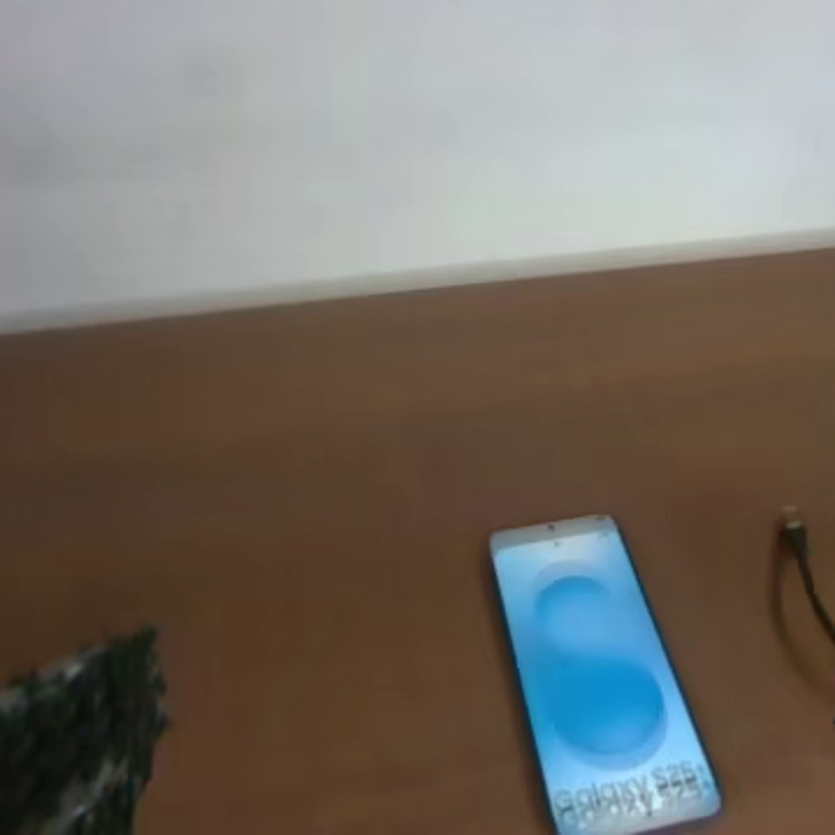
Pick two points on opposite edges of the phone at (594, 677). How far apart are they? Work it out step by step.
Physical span: about 7.3 cm
Endpoints: (522, 695), (668, 659)
Span in pixels = sqrt((668 - 522)^2 + (695 - 659)^2) = 150 px
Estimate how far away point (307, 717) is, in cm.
35.0
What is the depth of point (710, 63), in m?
0.54
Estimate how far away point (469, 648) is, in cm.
37.7
